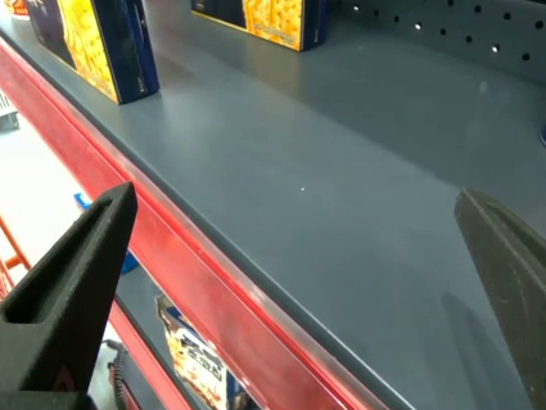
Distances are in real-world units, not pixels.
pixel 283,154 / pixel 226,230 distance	65 millimetres
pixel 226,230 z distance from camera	191 millimetres
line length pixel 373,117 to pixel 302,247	119 millimetres
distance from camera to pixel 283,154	234 millimetres
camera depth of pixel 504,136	249 millimetres
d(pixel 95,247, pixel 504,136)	241 millimetres
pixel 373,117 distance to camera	263 millimetres
